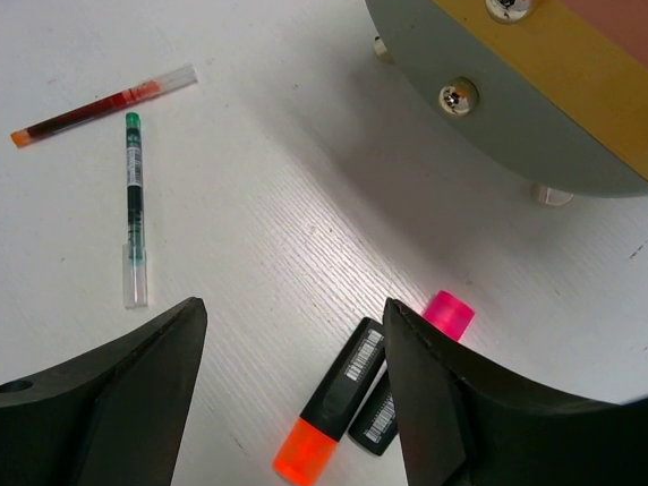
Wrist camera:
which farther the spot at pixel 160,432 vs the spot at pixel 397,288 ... spot at pixel 397,288
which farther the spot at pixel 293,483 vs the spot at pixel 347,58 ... spot at pixel 347,58
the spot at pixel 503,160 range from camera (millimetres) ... 270
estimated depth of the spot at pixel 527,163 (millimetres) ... 254
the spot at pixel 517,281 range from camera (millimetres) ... 291
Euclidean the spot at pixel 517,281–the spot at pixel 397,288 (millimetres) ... 79
